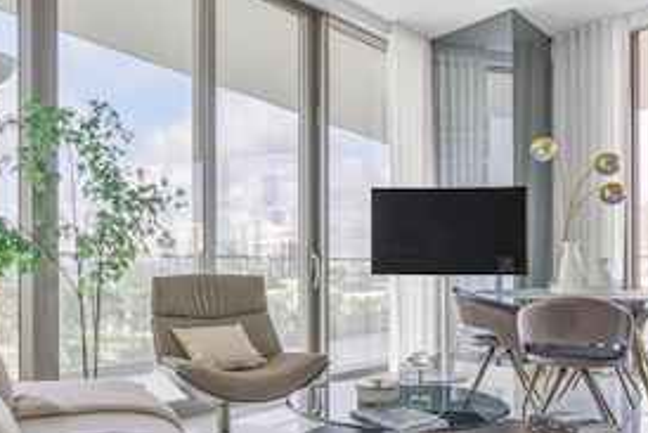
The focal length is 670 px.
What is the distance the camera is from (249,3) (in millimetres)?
4661

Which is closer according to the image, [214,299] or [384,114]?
[214,299]

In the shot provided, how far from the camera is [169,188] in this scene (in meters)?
3.82

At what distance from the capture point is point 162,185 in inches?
148

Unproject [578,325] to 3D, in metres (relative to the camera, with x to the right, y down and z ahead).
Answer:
(1.22, 0.54, 3.33)

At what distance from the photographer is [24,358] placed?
121 inches

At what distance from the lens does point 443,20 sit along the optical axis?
5.46 m

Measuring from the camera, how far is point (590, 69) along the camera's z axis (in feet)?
19.0

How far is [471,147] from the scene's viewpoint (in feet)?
18.8

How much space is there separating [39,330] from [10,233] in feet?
2.11

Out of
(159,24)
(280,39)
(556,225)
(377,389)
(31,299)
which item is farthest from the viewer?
(556,225)

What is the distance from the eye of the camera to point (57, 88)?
332 centimetres

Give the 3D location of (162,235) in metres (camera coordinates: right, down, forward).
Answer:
(-0.87, 0.11, 3.47)

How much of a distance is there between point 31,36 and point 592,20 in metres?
4.40

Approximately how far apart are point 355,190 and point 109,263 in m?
2.68

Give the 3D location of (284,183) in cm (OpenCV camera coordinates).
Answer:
(-30, -22, 477)

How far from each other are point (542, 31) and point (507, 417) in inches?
171

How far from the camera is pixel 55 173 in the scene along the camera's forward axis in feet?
10.1

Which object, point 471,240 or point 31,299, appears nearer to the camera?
point 31,299

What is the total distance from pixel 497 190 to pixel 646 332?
2.21 metres

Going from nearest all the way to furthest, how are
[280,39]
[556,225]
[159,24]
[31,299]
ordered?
[31,299] < [159,24] < [280,39] < [556,225]

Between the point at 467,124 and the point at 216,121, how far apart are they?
2432mm

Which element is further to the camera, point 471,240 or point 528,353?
point 471,240
